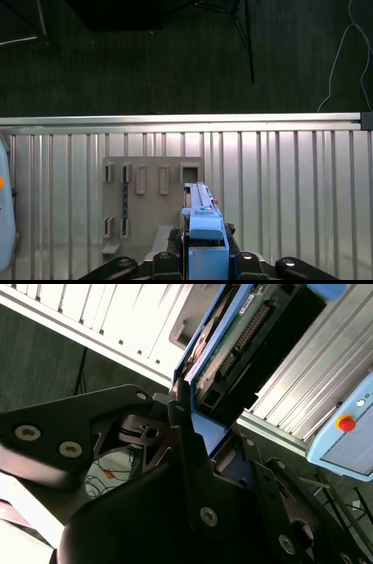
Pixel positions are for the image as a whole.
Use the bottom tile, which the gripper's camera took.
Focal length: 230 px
In reality, the red button at pixel (346, 424) is 3.7 cm wide.
The scene depth at the red button at pixel (346, 424) is 47.6 cm.
